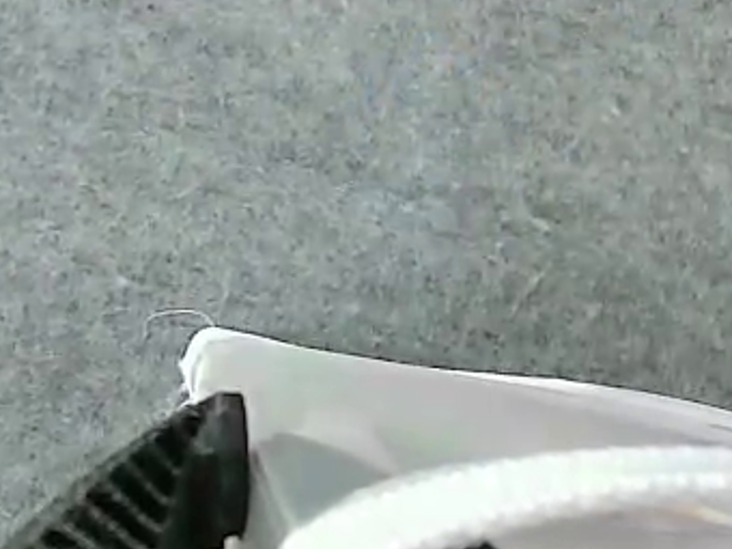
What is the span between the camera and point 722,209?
0.32 metres

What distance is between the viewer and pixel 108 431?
25.6cm

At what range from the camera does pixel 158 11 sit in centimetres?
27.3

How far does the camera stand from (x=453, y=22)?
0.976 feet

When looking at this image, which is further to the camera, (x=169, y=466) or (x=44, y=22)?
(x=44, y=22)

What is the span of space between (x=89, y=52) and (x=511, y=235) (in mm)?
133

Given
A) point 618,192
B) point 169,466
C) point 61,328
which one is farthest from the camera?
point 618,192

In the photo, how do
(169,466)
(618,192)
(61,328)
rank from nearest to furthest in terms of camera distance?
(169,466), (61,328), (618,192)

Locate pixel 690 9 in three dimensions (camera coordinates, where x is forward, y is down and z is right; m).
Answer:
(0.321, -0.085, 0.104)

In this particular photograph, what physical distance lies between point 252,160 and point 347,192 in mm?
29

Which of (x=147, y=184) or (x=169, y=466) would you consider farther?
(x=147, y=184)

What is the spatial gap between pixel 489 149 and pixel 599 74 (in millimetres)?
45

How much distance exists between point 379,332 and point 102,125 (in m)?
0.10

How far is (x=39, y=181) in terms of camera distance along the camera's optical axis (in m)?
0.26

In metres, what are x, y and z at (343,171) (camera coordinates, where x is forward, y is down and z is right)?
(0.282, -0.030, -0.007)

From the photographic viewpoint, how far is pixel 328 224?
0.28 meters

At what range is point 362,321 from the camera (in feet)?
0.92

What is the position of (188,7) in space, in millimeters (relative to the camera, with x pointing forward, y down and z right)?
(276, -76, -51)

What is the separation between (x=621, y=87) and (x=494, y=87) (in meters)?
0.04

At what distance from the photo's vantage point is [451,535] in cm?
9.9

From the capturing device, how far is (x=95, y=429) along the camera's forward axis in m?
0.26

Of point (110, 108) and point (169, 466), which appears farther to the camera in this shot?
point (110, 108)

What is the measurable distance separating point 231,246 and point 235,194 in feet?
0.05
